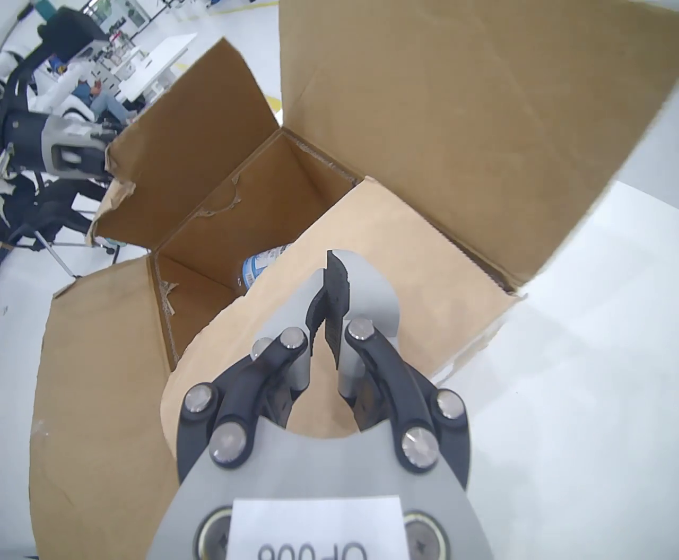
Measured in 3D, the distance from the spot at (91, 281) to the spot at (275, 396) is 34.6 cm.
Looking through the camera, the spot at (540, 504) is about 19.3 cm away.
Looking through the camera, the spot at (329, 477) is about 5.2 cm away.
The camera is separated from the spot at (91, 281) by 29.2 cm.
